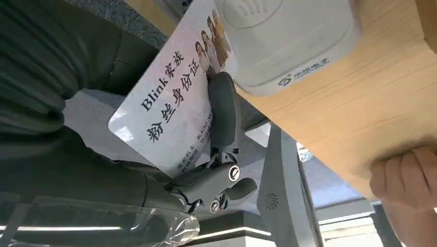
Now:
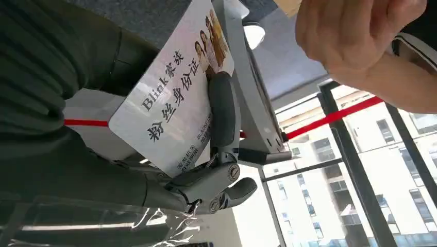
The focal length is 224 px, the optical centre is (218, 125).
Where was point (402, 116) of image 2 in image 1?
out of view
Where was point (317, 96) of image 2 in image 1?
[369, 216]
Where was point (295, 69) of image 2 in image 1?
[345, 184]
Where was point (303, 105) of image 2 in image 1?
[352, 222]
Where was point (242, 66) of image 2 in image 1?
[293, 188]
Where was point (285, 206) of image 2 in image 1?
out of view
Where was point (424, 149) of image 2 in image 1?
out of view
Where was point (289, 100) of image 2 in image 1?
[335, 213]
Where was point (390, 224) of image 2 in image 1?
out of view
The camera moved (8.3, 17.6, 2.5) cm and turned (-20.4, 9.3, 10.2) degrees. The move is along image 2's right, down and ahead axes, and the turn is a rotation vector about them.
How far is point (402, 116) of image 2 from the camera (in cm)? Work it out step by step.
Match in image 1: out of view, so can't triangulate
Depth ~ 261.6 cm
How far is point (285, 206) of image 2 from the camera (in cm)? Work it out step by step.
Match in image 1: out of view, so can't triangulate
Depth ~ 344.5 cm
